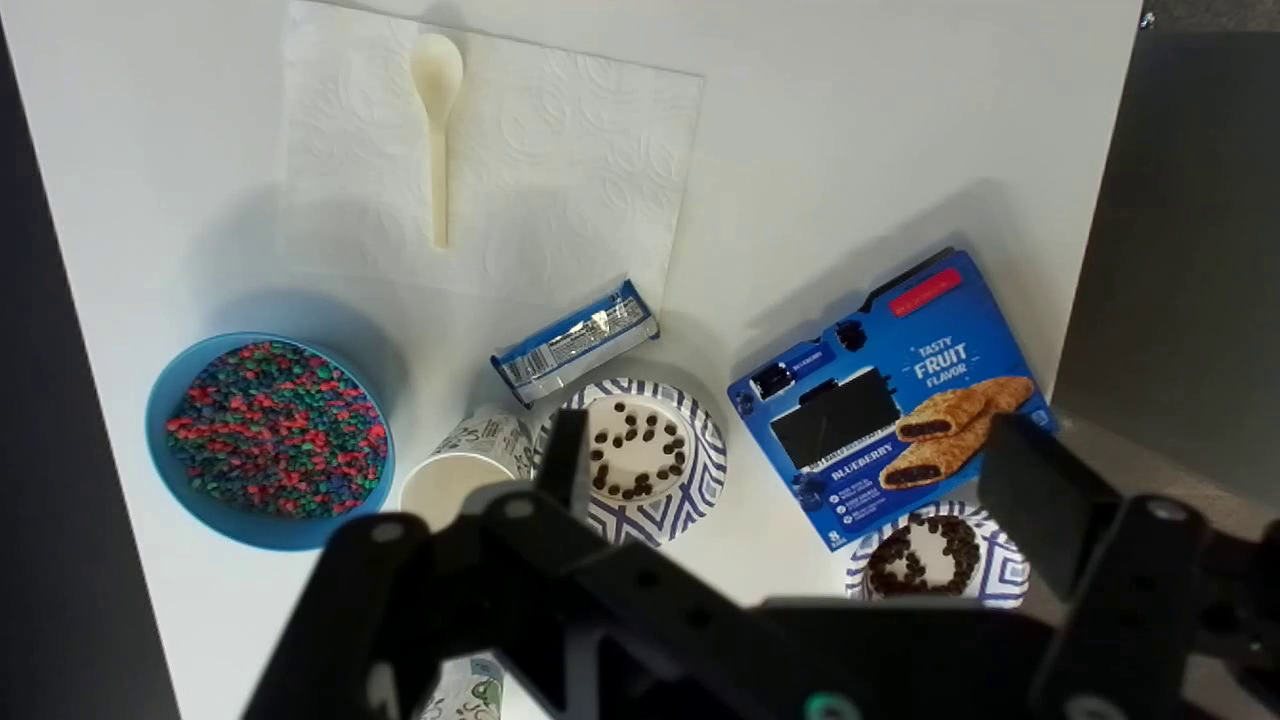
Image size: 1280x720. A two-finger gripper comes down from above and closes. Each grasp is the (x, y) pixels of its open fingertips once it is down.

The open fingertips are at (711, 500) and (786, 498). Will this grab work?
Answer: No

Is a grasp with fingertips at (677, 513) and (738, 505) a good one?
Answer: No

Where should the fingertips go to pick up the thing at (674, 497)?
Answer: [[681, 442], [734, 436]]

